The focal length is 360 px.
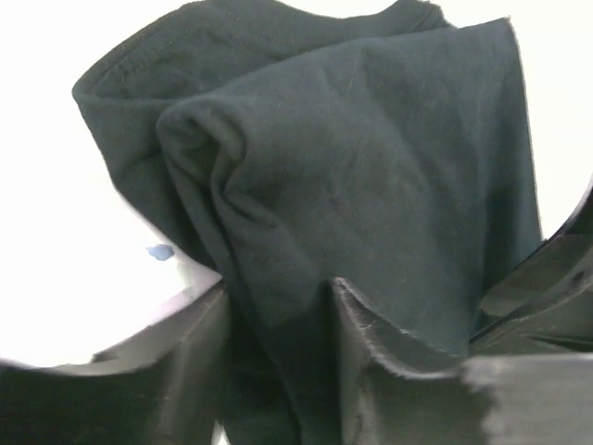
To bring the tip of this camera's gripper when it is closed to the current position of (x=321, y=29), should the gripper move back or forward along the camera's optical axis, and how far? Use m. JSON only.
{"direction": "forward", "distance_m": 0.023}

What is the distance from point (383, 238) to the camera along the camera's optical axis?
7.18 inches

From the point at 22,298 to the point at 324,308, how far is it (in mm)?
101

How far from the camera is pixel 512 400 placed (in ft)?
0.104

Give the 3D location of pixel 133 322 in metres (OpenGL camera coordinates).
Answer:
(-0.060, -0.034, -0.127)

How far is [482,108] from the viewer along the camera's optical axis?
241 millimetres

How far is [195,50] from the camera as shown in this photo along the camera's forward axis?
0.136 meters

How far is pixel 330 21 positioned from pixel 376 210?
95 millimetres

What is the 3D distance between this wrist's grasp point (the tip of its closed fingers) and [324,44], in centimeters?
11.5

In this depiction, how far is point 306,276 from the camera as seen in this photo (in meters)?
0.139

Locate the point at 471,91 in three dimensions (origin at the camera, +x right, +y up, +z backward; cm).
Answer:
(10.9, 8.6, -23.1)

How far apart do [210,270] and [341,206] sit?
0.205 feet

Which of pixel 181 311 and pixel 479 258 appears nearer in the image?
pixel 181 311

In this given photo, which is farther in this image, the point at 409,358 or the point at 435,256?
the point at 435,256

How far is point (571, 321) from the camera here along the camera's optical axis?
6.52 inches

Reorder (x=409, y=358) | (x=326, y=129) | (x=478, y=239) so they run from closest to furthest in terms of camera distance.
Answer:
1. (x=409, y=358)
2. (x=326, y=129)
3. (x=478, y=239)

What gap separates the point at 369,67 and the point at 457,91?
77 millimetres

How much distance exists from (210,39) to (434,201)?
14.8 cm

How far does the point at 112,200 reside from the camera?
125 mm

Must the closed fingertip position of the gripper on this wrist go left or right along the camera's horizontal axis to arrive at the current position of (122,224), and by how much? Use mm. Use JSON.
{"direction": "left", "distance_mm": 55}

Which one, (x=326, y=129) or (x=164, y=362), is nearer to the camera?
(x=164, y=362)

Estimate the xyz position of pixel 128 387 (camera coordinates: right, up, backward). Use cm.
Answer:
(-2.7, -2.5, -5.6)

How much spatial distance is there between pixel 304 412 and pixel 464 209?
0.165 meters

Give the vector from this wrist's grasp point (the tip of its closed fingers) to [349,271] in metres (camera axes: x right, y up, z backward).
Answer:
(0.030, 0.004, -0.016)

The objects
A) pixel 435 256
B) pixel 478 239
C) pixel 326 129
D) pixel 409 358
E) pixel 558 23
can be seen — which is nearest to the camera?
pixel 409 358

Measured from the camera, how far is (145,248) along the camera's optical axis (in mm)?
131

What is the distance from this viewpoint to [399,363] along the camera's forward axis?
0.065m
